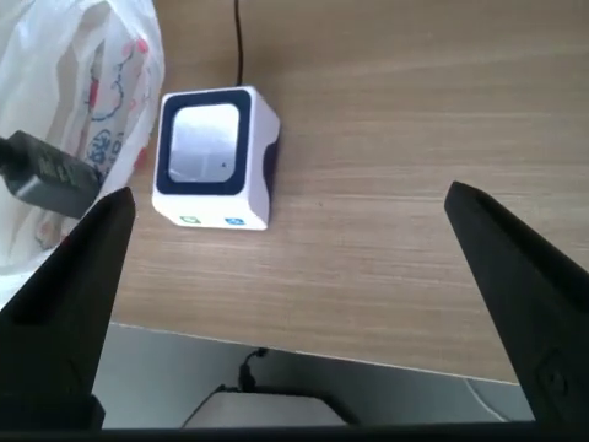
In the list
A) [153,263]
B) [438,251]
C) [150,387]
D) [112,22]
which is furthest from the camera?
[150,387]

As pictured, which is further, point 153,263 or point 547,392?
point 153,263

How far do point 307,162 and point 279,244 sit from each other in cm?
8.2

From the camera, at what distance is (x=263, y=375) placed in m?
1.063

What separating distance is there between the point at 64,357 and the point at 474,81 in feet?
1.247

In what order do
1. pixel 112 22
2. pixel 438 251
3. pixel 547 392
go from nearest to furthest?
pixel 547 392 → pixel 438 251 → pixel 112 22

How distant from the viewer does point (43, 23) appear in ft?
1.400

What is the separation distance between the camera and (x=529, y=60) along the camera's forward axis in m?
0.354

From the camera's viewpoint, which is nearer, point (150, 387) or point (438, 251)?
point (438, 251)

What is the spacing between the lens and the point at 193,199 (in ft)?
1.073

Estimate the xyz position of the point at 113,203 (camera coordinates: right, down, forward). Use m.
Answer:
(-0.048, -0.005, 0.102)

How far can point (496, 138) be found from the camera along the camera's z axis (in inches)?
13.45

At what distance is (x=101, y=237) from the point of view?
0.091m

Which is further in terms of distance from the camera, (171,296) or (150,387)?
(150,387)

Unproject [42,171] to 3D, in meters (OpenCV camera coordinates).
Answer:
(-0.226, -0.045, 0.336)

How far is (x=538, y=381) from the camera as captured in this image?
86 mm

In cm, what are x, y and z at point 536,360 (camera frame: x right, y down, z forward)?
(4.9, 2.8, 8.6)

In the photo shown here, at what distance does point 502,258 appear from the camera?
0.313 ft

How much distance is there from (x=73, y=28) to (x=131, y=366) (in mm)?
999

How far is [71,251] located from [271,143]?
293 mm

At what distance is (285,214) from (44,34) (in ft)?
1.168

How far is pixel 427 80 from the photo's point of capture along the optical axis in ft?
1.220

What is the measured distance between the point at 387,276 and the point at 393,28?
0.242m
